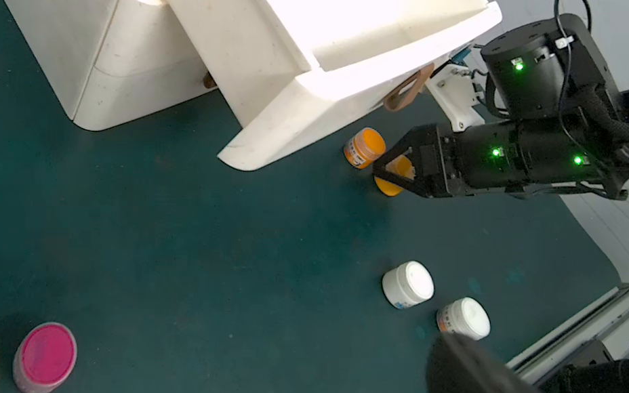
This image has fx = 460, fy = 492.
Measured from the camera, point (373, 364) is 447 millimeters away.
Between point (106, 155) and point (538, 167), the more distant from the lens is point (538, 167).
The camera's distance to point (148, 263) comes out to 352 millimeters.
